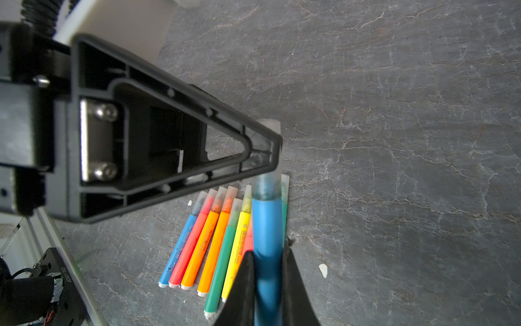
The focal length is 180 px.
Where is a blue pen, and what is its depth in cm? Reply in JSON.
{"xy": [266, 188], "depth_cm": 8.5}
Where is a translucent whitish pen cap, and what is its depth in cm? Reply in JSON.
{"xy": [198, 207], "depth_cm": 27.9}
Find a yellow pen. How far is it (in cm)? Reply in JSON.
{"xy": [237, 239], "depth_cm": 23.6}
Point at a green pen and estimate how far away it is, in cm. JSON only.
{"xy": [221, 266], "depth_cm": 23.1}
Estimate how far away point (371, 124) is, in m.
0.24
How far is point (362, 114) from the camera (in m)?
0.25
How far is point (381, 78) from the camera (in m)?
0.26
